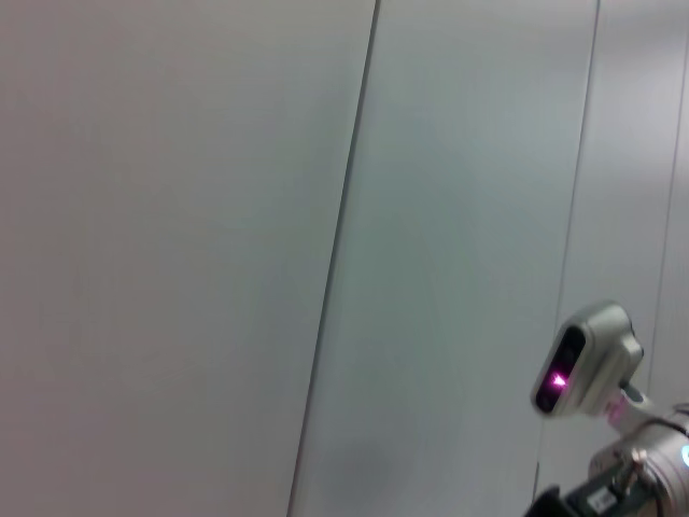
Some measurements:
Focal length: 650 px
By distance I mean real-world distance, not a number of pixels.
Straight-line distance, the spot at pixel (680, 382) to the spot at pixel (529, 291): 21.4 inches.
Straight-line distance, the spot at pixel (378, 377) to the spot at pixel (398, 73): 9.1 inches.
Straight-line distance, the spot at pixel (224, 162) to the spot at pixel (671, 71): 32.4 inches.
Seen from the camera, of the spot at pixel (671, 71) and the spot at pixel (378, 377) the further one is the spot at pixel (671, 71).
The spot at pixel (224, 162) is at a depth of 15.0 inches.
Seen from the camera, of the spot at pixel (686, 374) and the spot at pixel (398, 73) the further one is the spot at pixel (686, 374).
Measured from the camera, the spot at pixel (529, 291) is 26.6 inches away.
